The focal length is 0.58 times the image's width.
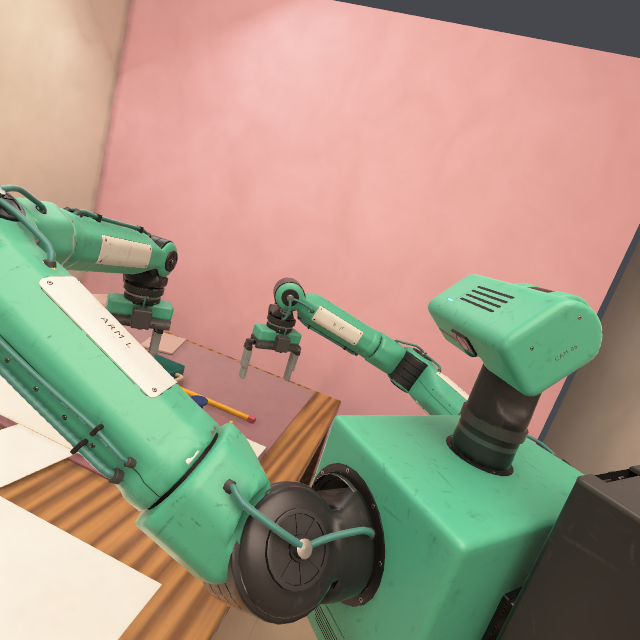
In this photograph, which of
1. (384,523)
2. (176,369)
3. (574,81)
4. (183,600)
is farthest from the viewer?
(574,81)

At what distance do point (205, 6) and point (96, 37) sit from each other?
0.63 metres

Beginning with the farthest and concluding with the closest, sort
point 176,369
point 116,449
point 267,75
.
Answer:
point 267,75 > point 176,369 > point 116,449

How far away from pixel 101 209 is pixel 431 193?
2050 millimetres

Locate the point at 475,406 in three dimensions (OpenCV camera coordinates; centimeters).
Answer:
(18.0, 10.0, 44.6)

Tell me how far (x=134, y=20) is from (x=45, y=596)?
2814 mm

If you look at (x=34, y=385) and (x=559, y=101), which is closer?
(x=34, y=385)

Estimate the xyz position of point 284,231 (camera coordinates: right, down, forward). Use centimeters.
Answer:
(-20.4, -50.8, 220.8)

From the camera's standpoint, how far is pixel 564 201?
184.7 cm

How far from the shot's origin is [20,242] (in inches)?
12.96

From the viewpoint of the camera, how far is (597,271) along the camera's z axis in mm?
1854

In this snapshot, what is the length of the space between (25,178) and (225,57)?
125.9cm

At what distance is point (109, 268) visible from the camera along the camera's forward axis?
1.834 feet

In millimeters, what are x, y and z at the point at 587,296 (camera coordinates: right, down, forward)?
(1306, -115, 1879)

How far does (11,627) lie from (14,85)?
2.26m

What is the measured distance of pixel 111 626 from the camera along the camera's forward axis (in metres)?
0.60

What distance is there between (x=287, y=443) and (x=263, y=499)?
0.96 metres

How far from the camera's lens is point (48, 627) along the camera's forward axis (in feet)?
1.90

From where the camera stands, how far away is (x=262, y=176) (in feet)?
7.20

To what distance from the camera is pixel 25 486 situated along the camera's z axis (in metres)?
0.81

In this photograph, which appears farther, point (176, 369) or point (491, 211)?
point (491, 211)

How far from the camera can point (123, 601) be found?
64.5 centimetres

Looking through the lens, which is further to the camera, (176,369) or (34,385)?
(176,369)
